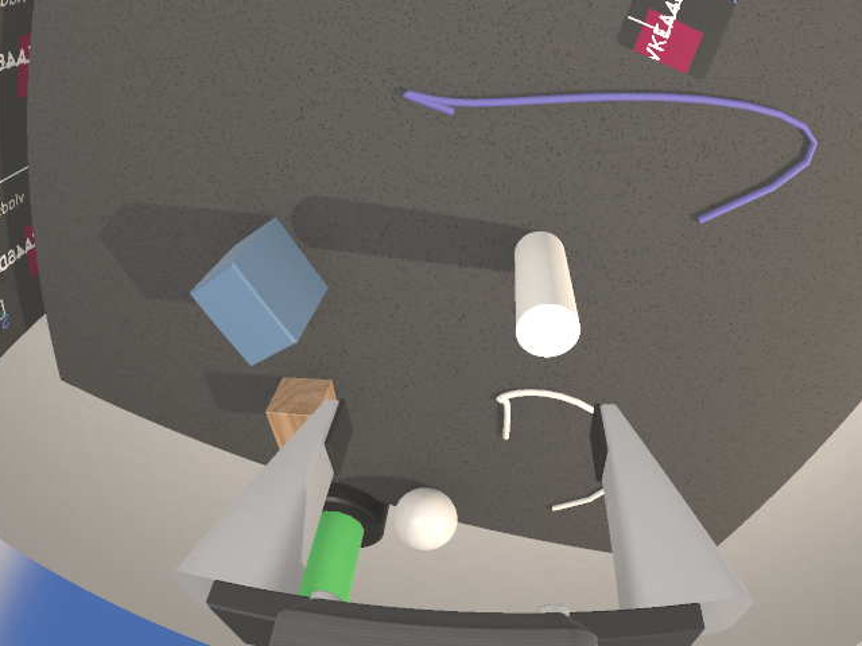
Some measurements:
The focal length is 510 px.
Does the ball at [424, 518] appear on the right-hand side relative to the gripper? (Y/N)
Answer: N
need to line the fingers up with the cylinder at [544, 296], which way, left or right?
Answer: right
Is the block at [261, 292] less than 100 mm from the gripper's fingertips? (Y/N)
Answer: N
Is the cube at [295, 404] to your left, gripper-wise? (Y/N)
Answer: Y
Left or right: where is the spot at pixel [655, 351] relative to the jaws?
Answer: right
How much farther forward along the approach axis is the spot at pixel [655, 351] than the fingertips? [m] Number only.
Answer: 0.193
